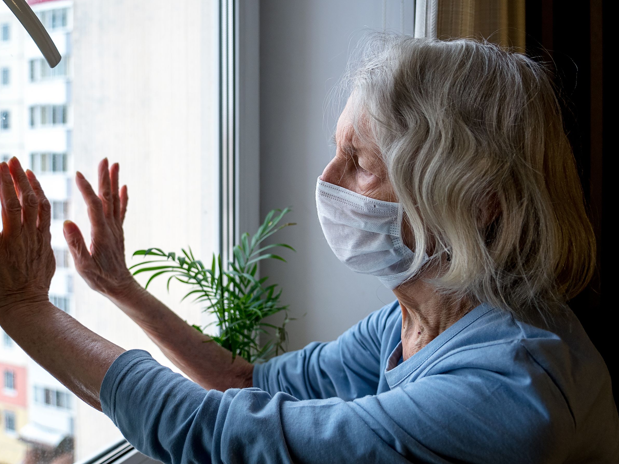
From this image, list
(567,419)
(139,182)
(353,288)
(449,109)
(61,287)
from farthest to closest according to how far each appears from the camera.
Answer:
(353,288) → (139,182) → (61,287) → (449,109) → (567,419)

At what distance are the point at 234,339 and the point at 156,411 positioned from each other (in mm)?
442

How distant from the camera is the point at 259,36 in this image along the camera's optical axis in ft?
4.62

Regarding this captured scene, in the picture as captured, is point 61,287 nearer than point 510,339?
No

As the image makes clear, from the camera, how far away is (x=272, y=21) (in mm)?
1395

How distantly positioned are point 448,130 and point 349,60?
14.3 inches

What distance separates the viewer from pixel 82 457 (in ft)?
3.17

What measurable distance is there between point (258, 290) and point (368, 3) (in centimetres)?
84

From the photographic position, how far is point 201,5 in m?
1.28

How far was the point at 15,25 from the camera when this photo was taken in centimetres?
81

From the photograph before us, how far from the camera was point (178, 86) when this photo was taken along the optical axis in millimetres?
1240

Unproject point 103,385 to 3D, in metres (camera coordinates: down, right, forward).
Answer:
(0.22, -0.29, 0.68)

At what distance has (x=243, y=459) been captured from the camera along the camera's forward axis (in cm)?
63

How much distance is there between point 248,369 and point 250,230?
17.4 inches

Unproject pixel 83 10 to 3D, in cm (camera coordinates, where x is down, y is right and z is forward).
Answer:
(-44, -45, 95)

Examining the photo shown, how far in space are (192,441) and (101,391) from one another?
0.16m

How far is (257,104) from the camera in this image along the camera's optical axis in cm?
141

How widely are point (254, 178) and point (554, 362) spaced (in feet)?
3.17

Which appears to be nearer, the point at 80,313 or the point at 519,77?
the point at 519,77

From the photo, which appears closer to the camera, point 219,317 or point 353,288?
point 219,317

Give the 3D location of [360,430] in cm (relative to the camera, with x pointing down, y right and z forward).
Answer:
(26, 7, 63)

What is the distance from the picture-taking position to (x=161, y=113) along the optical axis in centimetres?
119

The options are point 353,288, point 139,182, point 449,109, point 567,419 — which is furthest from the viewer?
point 353,288
